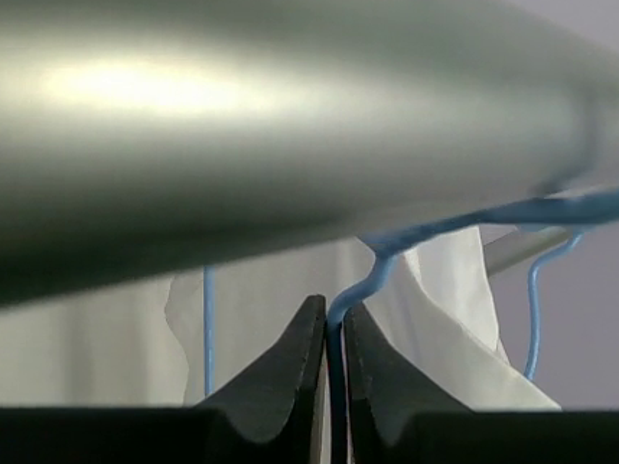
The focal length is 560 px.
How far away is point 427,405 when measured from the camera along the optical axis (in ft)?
0.26

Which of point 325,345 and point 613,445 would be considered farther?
point 325,345

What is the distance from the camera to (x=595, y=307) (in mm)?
768

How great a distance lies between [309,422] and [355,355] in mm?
33

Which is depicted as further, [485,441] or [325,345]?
[325,345]

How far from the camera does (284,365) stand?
96 millimetres

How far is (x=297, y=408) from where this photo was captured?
0.08 m

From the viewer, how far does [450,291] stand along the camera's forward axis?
275 millimetres

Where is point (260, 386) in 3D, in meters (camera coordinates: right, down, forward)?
(-0.007, 0.024, 0.086)

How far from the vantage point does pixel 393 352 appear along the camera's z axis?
103mm

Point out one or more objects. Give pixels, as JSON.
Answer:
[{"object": "blue hanger", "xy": [368, 286]}]

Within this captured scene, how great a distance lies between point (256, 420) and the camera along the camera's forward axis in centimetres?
7.1

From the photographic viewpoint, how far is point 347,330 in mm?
116

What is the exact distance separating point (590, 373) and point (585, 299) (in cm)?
10.5

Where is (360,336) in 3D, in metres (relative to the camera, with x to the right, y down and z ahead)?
(0.010, 0.020, 0.109)

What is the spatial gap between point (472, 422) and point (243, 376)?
0.206 feet
